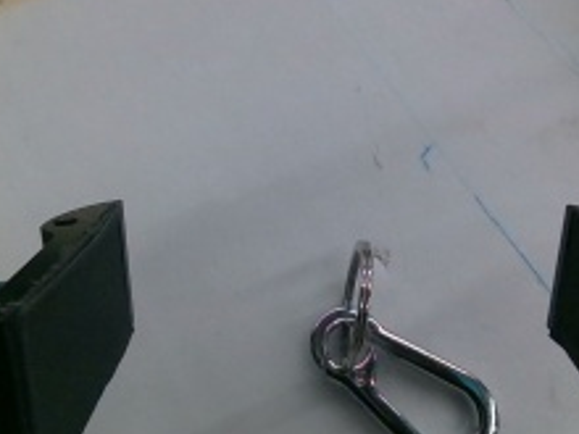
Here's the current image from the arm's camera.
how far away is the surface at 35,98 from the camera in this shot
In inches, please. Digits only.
7.0
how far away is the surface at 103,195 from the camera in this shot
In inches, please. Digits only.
6.5
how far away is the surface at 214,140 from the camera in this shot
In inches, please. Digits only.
6.7
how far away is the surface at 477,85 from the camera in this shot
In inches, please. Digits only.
6.9
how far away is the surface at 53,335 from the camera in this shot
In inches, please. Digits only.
3.0
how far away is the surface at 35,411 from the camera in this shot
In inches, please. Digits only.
2.7
